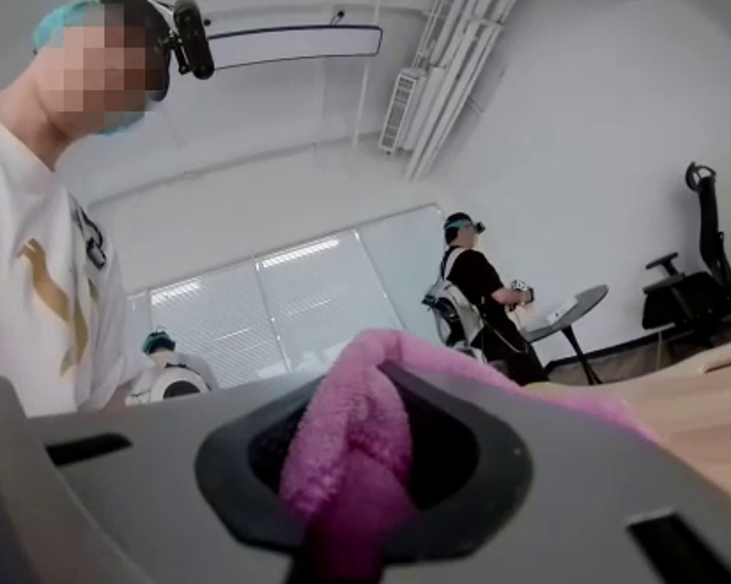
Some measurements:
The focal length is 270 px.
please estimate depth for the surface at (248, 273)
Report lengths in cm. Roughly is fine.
241 cm
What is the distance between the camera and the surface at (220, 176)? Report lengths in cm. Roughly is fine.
255 cm
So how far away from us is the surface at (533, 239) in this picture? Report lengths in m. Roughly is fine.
2.19 m
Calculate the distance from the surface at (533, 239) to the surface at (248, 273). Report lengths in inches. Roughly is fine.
106 in
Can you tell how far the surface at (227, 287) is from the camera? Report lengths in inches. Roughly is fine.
92 in
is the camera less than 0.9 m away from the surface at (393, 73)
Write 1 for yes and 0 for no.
0
